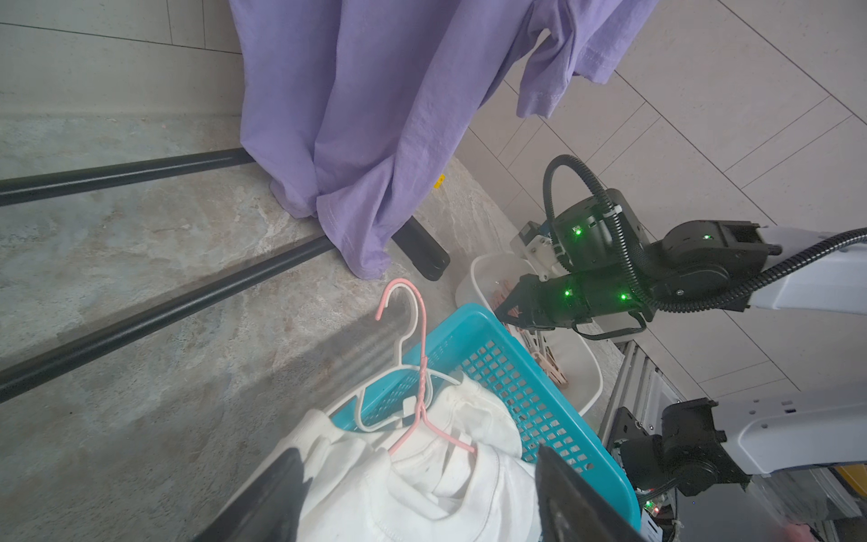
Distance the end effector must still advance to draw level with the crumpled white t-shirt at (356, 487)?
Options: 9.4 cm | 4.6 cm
4.6 cm
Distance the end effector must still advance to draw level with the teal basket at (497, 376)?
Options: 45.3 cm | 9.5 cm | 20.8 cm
20.8 cm
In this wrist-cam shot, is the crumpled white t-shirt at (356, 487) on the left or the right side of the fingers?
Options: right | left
left
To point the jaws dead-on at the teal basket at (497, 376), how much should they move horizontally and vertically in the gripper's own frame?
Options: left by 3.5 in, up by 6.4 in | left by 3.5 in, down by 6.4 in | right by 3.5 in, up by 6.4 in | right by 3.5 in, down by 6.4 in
right by 3.5 in, down by 6.4 in
